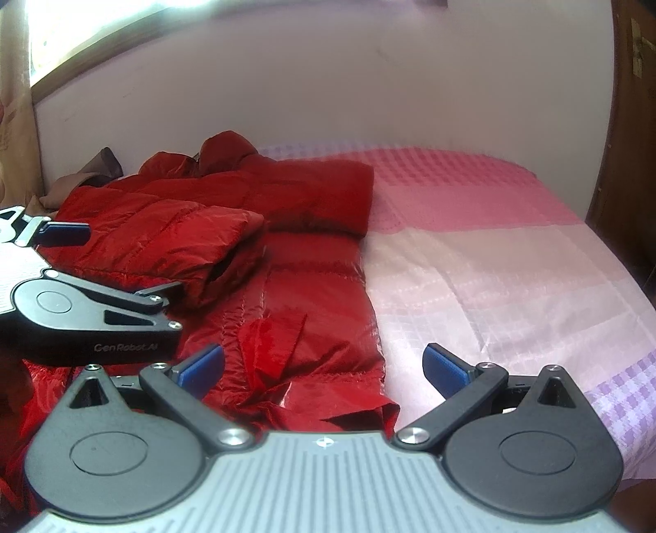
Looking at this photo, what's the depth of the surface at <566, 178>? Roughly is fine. 64cm
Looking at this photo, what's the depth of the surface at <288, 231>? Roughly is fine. 31cm
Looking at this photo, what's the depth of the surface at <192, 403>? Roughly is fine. 6cm
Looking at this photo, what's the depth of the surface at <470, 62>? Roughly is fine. 52cm
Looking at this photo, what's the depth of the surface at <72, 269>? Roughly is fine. 24cm
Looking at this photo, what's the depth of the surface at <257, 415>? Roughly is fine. 13cm
